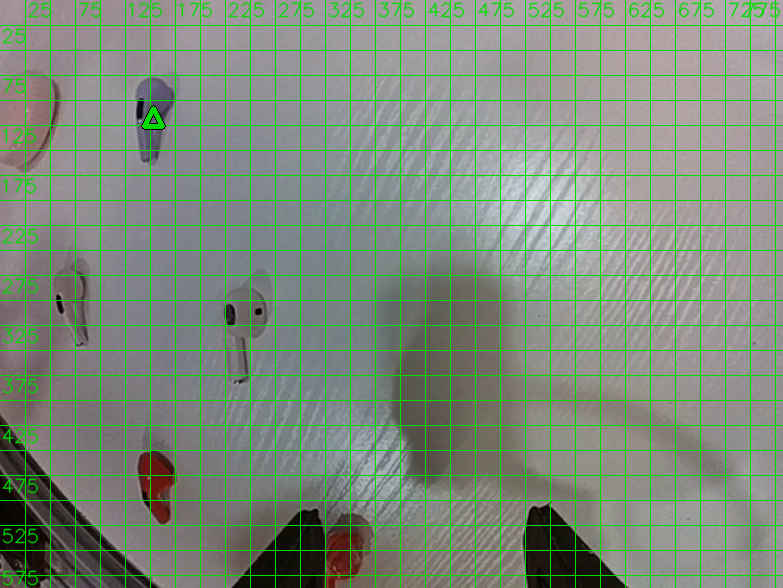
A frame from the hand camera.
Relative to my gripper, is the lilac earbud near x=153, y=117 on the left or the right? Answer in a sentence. Aligning the TCP with the lilac earbud near x=153, y=117 requires a shift to the left.
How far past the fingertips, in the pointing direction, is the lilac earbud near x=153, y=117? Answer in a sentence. Along the tool axis, the lilac earbud near x=153, y=117 sits beyond the tool tip by 8.9 cm.
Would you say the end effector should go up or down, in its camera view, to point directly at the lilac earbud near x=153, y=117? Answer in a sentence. To face the lilac earbud near x=153, y=117 head-on, the arm should shift in its camera frame up.
